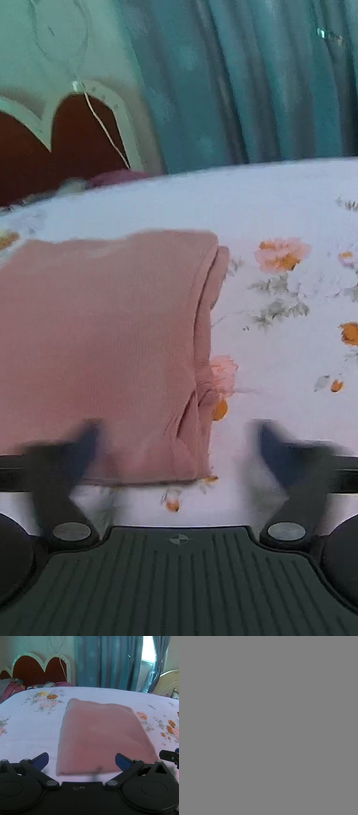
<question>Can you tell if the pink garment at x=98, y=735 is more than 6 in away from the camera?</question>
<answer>Yes</answer>
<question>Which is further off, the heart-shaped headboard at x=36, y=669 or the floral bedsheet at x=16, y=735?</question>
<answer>The heart-shaped headboard</answer>
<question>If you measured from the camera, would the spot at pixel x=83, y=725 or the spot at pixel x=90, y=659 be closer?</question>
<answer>The spot at pixel x=83, y=725</answer>
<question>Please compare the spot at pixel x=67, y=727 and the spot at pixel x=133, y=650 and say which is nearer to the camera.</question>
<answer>The spot at pixel x=67, y=727</answer>
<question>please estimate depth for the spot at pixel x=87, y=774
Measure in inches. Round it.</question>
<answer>8 in</answer>
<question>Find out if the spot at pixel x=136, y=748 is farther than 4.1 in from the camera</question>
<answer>Yes</answer>
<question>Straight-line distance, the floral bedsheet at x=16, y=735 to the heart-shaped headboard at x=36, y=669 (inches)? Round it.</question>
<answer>57 in</answer>
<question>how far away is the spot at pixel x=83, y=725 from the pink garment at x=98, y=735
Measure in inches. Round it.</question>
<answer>2 in</answer>
